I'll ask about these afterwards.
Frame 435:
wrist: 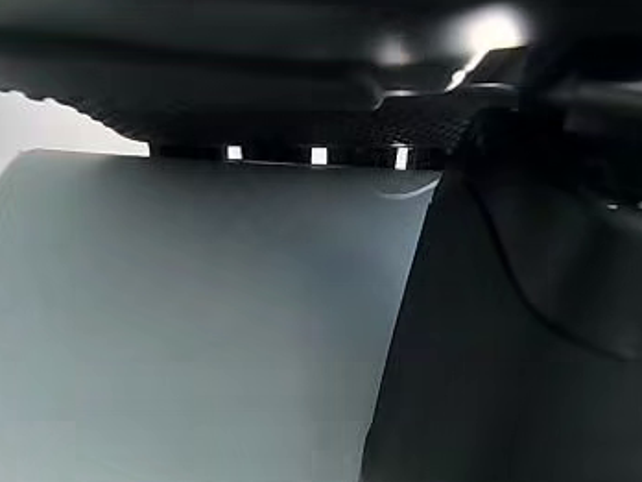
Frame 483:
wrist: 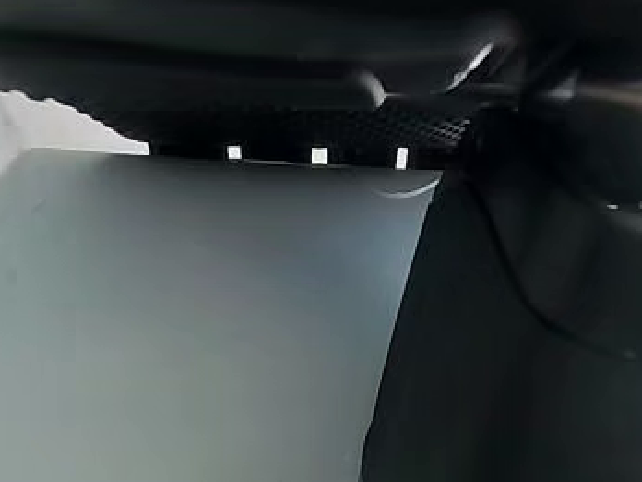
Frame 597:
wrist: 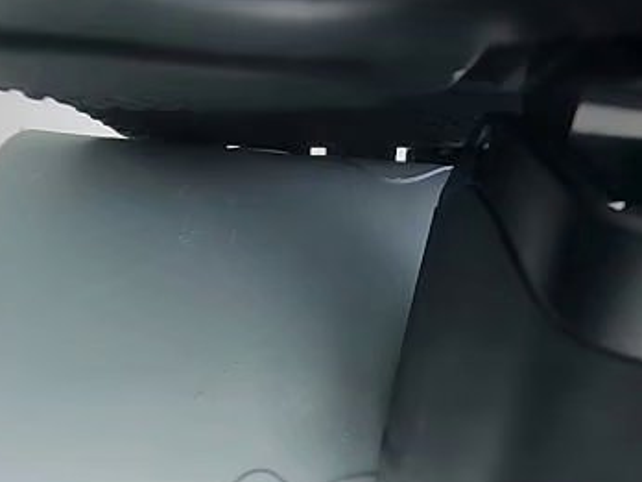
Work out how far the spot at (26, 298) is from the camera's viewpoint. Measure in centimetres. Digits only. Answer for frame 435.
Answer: 8.1
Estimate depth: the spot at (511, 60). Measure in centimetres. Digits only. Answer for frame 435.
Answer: 6.3
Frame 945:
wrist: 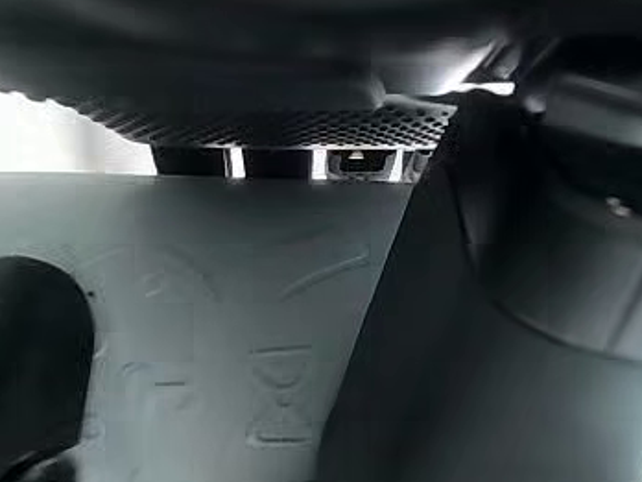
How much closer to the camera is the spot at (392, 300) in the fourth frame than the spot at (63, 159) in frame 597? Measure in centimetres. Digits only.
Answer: 2.3
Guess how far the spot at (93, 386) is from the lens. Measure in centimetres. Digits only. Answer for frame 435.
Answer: 8.0
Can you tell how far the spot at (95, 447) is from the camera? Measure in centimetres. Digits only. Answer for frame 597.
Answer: 8.6
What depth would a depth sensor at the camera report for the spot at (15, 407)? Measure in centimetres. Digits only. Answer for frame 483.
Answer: 7.9
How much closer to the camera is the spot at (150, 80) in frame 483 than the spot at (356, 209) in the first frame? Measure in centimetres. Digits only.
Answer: 2.4
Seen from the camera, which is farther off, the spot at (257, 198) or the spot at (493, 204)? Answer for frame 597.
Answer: spot at (257, 198)
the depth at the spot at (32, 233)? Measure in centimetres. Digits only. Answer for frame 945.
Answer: 8.5
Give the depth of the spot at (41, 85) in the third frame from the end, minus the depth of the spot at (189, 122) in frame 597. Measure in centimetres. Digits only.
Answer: -2.7
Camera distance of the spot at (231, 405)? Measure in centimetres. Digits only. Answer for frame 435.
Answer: 8.1
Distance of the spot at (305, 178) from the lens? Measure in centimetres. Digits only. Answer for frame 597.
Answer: 9.8
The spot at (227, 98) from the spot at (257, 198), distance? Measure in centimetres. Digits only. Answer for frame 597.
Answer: 2.8
